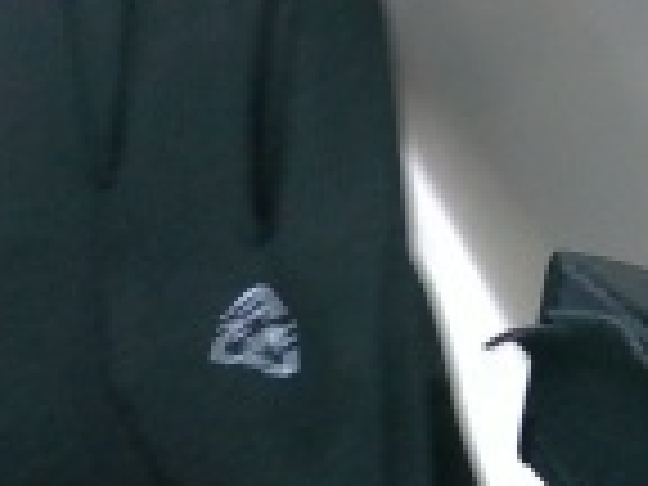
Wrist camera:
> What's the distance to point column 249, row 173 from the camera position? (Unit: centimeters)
18.9 cm.
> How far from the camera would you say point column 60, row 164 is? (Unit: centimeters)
18.3 cm.
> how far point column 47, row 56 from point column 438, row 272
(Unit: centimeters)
8.9 cm.
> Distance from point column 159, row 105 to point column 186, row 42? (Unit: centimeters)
1.5 cm.
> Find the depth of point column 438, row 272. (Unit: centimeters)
20.2 cm.
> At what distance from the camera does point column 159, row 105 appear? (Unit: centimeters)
19.2 cm.
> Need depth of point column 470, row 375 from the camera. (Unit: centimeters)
19.5 cm.
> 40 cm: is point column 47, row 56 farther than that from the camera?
No.
